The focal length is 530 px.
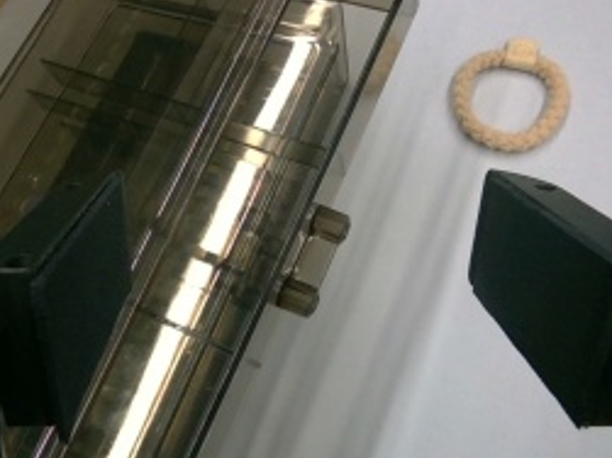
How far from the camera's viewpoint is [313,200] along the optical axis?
16.3 centimetres

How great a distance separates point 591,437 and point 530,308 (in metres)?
0.158

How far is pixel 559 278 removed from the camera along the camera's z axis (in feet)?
0.288

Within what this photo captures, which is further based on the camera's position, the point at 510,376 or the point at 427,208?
the point at 427,208

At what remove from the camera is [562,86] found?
0.867 ft

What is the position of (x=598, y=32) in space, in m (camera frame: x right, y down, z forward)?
(0.147, -0.100, 0.278)

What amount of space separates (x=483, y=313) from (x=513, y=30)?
0.499 feet

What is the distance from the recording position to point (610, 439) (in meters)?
0.217

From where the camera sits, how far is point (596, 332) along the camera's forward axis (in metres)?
0.080

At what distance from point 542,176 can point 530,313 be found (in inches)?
7.09

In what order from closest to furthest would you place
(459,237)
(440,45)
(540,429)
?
(540,429) < (459,237) < (440,45)

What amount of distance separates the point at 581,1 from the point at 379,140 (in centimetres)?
13.0

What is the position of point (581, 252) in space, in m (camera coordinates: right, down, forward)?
(0.041, 0.003, 0.083)

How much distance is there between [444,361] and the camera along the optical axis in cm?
23.4

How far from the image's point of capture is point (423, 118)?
27.4 cm

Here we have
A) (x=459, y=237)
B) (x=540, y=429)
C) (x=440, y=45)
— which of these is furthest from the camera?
(x=440, y=45)

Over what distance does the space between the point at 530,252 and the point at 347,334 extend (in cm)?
15.5

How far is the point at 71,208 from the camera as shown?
0.085 m

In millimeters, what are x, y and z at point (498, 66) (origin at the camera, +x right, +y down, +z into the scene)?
(97, -83, 277)

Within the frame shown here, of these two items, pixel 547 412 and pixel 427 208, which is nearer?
pixel 547 412

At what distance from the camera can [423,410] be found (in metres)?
0.228

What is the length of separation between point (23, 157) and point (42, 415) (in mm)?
204

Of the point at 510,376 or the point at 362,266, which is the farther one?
the point at 362,266
